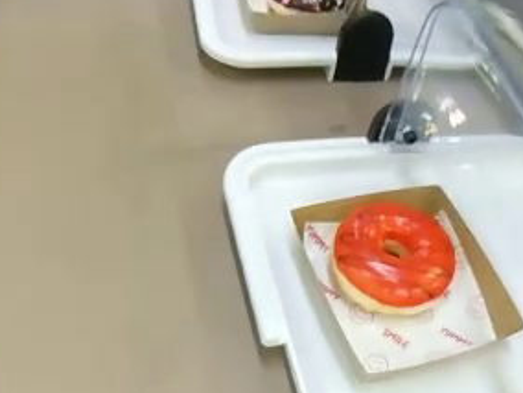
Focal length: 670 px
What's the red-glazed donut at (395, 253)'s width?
I'd say 8.7 cm.
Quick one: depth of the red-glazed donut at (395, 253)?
49.7 cm from the camera.
